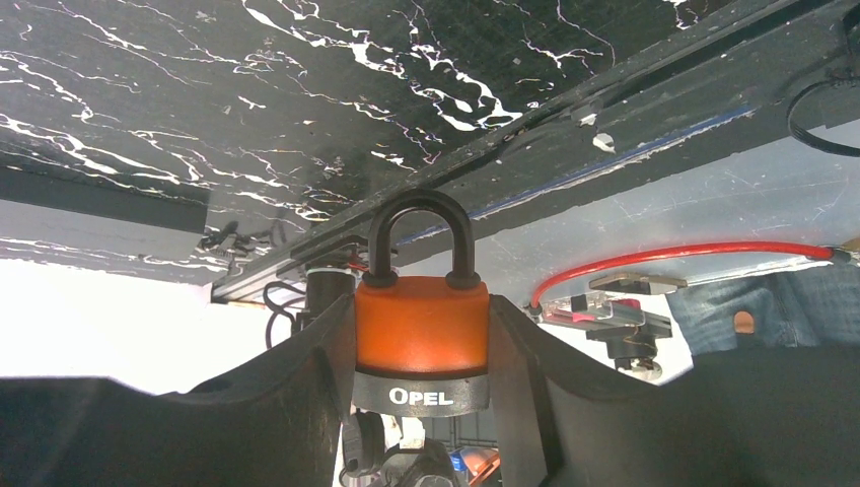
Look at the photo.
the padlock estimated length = 7.1cm
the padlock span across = 4.2cm
